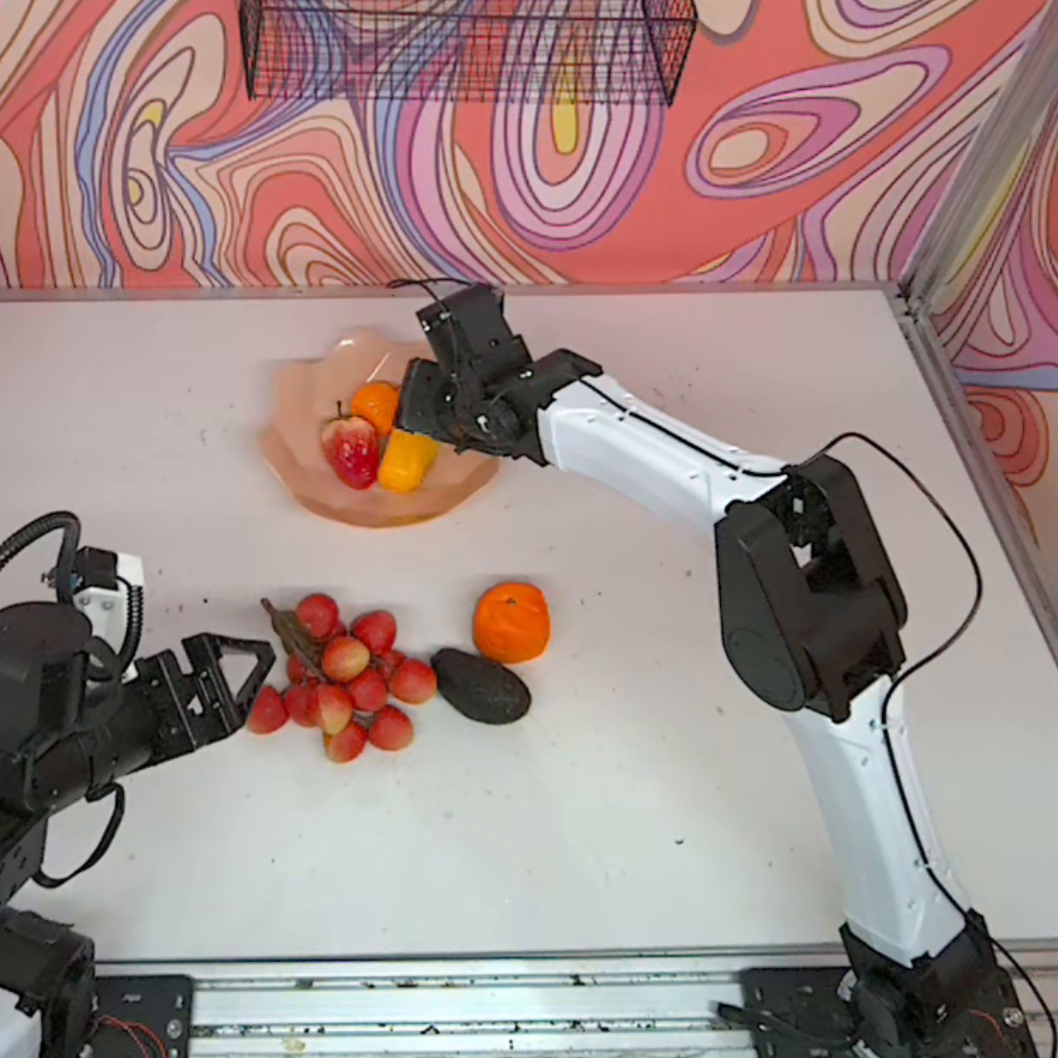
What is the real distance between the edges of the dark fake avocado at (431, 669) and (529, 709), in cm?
8.7
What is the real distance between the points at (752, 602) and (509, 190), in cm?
69.2
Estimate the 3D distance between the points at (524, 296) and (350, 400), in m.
0.32
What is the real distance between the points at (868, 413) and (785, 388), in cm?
8.9
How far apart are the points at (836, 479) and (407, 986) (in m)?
0.50
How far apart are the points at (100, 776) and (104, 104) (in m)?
0.72
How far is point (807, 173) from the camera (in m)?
1.17
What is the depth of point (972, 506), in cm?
105.3
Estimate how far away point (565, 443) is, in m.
0.72
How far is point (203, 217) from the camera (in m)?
1.20
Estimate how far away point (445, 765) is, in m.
0.88
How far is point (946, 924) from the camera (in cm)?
64.8
